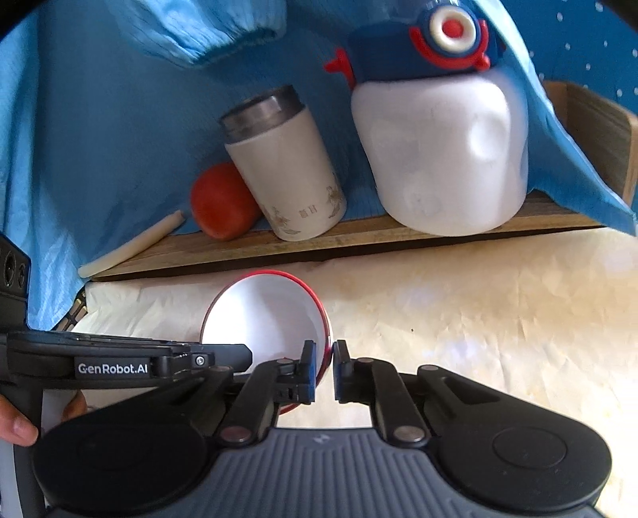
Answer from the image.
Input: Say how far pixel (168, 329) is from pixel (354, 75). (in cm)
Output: about 32.4 centimetres
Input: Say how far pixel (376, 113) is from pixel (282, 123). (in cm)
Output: about 6.3 centimetres
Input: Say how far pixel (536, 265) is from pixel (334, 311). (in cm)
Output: about 16.8 centimetres
